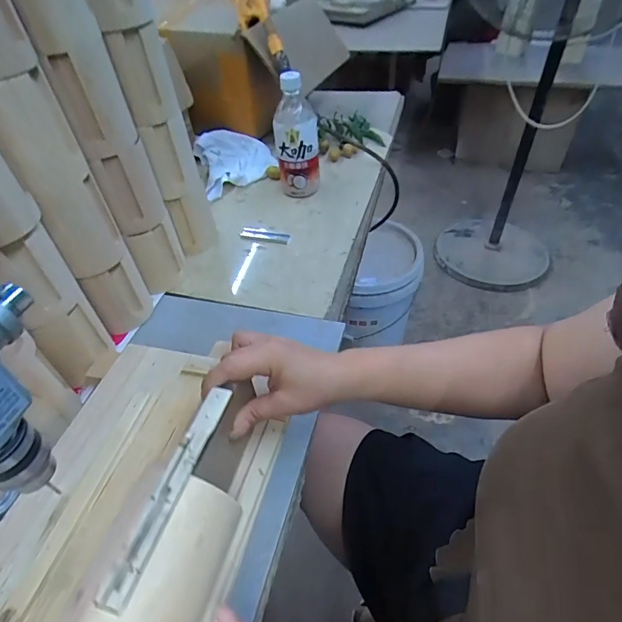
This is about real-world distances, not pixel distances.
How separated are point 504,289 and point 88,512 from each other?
1489 mm

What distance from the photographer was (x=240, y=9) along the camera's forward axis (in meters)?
0.687

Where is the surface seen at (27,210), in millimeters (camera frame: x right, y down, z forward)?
(-247, -88, 366)

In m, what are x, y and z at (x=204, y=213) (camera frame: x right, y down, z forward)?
(-0.160, -0.147, 0.635)

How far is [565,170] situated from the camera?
2043 millimetres

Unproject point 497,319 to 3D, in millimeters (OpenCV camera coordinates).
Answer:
(635, 29, 1432)

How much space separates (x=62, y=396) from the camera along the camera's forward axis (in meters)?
0.432

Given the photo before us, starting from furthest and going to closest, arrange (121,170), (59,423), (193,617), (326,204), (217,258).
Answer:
(326,204)
(217,258)
(121,170)
(59,423)
(193,617)

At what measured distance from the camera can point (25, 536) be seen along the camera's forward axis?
0.343 metres

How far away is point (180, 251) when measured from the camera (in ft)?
1.953

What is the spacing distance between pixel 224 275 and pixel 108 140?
0.727 ft

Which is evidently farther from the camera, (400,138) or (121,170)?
(400,138)

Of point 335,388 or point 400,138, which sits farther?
point 400,138

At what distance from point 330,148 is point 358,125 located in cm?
8.2

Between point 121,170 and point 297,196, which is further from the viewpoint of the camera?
point 297,196

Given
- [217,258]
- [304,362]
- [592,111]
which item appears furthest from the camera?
[592,111]

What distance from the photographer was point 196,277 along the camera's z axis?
0.593 meters

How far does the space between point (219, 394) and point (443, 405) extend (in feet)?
0.612

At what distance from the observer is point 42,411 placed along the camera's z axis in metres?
0.403

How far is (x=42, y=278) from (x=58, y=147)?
0.407ft

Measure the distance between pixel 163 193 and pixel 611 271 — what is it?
1.731m

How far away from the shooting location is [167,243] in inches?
21.82

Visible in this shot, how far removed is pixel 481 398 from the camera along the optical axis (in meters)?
0.346
